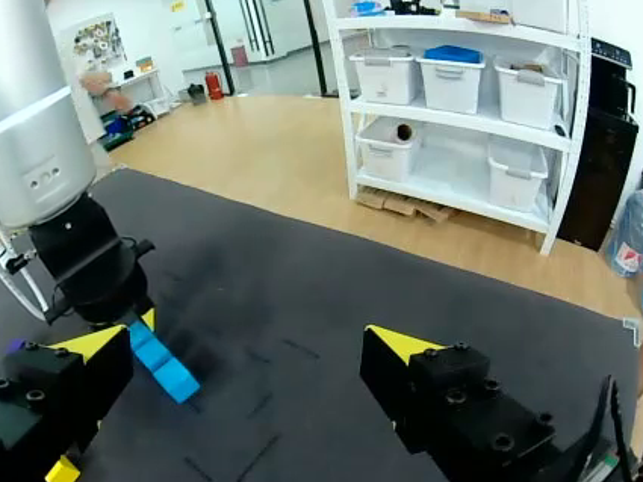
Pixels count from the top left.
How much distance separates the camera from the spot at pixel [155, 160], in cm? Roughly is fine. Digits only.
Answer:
257
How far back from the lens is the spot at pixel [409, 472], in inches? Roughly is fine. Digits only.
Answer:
8
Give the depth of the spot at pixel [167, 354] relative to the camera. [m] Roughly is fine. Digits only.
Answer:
0.29
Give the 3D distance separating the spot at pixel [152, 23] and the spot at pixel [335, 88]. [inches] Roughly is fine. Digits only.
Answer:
110
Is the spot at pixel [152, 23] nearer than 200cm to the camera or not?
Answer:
No
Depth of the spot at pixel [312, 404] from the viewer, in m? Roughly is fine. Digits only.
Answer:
0.27
